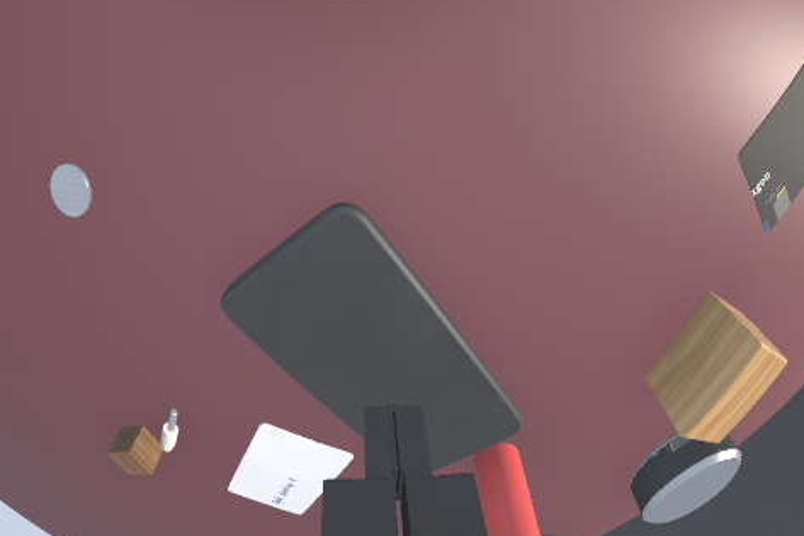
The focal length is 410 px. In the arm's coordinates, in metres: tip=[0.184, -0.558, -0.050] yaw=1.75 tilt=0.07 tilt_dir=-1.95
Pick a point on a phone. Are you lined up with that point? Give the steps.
Phone: at (369, 334)
Spot straight below the gripper: (389, 345)
Error right in the image ≈ -0.007 m
Error up in the image ≈ 0.006 m
Image right, in the arm's axes = (cos(yaw), sin(yaw)) = (cos(1.75), sin(1.75)) = (-0.178, 0.984)
Image up, in the arm's axes = (-sin(yaw), cos(yaw)) = (-0.984, -0.178)
Move = error right · image right + error up · image up = -0.007 · (-0.178, 0.984) + 0.006 · (-0.984, -0.178) = (-0.005, -0.008) m
Target = tip + move = (0.184, -0.558) + (-0.005, -0.008) = (0.179, -0.566) m
Length of the move = √((-0.005)² + (-0.008)²) = 0.009 m
Lined up (within 0.02 m)? 0.009 < 0.02, so yes
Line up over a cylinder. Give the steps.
Cylinder: at (505, 496)
Spot straight below the gripper: (389, 345)
Error right in the image ≈ 0.060 m
Error up in the image ≈ -0.076 m
Image right, in the arm's axes = (cos(yaw), sin(yaw)) = (cos(1.75), sin(1.75)) = (-0.178, 0.984)
Image up, in the arm's axes = (-sin(yaw), cos(yaw)) = (-0.984, -0.178)
Move = error right · image right + error up · image up = 0.060 · (-0.178, 0.984) + (-0.076) · (-0.984, -0.178) = (0.064, 0.073) m
Target = tip + move = (0.184, -0.558) + (0.064, 0.073) = (0.248, -0.485) m
Length of the move = √(0.064² + 0.073²) = 0.097 m
Lined up before the move (within 0.02 m)? 0.097 ≥ 0.02, so no
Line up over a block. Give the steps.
Block: at (714, 371)
Spot straight below the gripper: (389, 345)
Error right in the image ≈ 0.149 m
Error up in the image ≈ -0.001 m
Image right, in the arm's axes = (cos(yaw), sin(yaw)) = (cos(1.75), sin(1.75)) = (-0.178, 0.984)
Image up, in the arm's axes = (-sin(yaw), cos(yaw)) = (-0.984, -0.178)
Move = error right · image right + error up · image up = 0.149 · (-0.178, 0.984) + (-0.001) · (-0.984, -0.178) = (-0.026, 0.147) m
Target = tip + move = (0.184, -0.558) + (-0.026, 0.147) = (0.158, -0.411) m
Length of the move = √((-0.026)² + 0.147²) = 0.149 m
Lined up before the move (within 0.02 m)? 0.149 ≥ 0.02, so no
